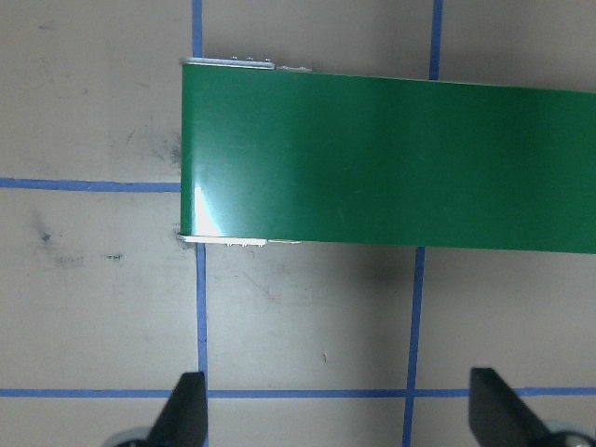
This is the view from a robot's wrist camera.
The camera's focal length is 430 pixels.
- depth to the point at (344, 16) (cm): 43.6
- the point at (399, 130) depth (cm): 38.8
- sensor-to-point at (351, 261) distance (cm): 47.8
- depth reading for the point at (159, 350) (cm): 48.4
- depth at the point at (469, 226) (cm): 40.3
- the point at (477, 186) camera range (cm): 39.9
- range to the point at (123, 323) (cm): 47.7
